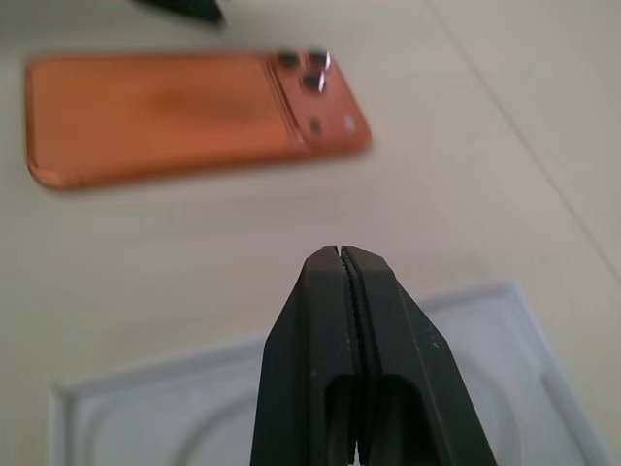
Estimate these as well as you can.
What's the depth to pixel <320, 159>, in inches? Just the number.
9

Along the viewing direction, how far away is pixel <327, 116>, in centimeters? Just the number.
23

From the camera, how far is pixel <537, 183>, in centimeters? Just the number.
25

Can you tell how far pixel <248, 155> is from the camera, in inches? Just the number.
8

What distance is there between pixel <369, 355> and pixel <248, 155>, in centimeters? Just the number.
16

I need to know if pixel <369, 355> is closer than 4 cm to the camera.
no

